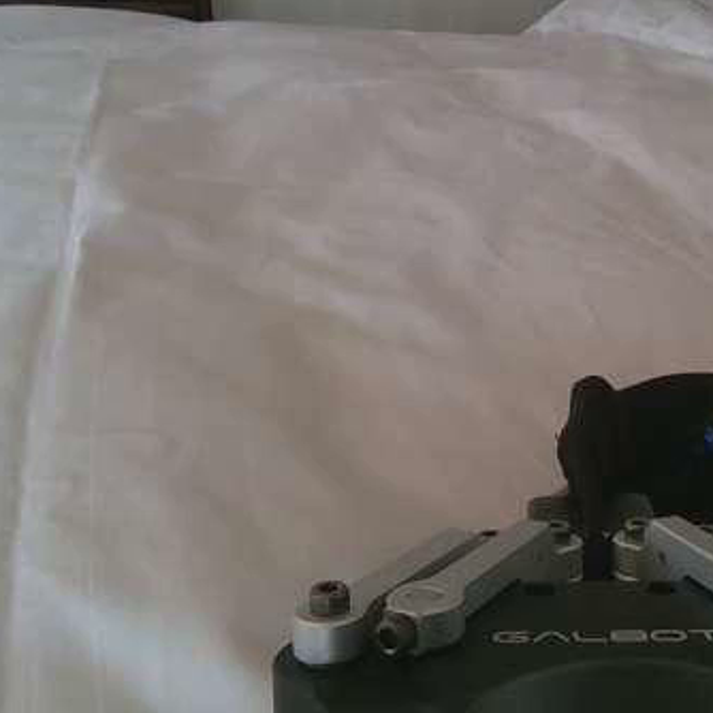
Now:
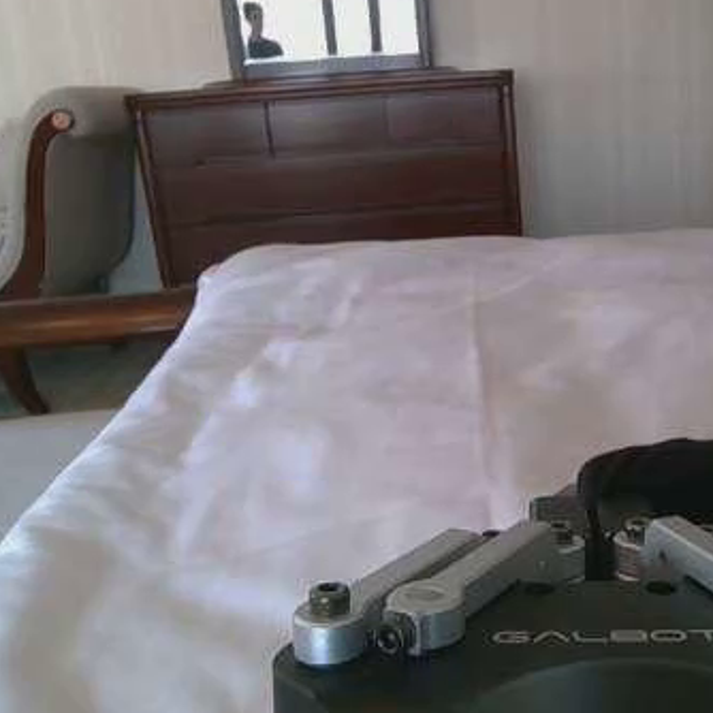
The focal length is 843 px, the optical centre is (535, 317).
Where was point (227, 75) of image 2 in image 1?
out of view
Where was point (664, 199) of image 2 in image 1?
[371, 22]
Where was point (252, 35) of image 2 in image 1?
out of view
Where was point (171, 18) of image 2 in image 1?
out of view
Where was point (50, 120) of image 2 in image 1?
out of view
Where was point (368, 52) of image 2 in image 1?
out of view
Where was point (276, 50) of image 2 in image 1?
out of view
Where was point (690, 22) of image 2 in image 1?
out of view
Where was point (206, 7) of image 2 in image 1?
out of view
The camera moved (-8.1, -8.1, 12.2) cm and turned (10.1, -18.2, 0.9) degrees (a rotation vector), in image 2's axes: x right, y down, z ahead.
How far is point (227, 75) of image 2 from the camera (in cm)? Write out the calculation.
In image 1: out of view, so can't triangulate
Estimated depth: about 291.2 cm
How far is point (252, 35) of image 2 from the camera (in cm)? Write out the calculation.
In image 1: out of view, so can't triangulate
Estimated depth: about 285.8 cm
